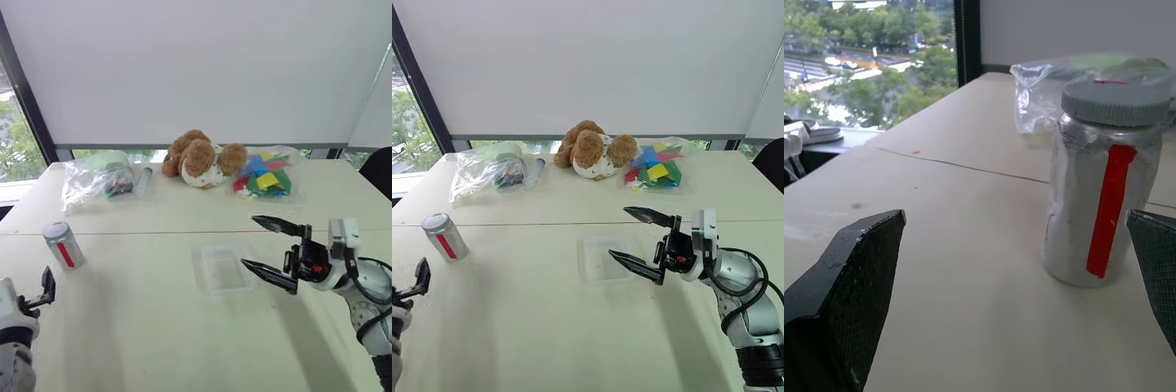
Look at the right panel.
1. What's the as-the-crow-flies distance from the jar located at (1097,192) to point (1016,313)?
~72 millimeters
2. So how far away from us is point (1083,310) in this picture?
~162 millimeters
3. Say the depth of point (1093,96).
~141 millimeters
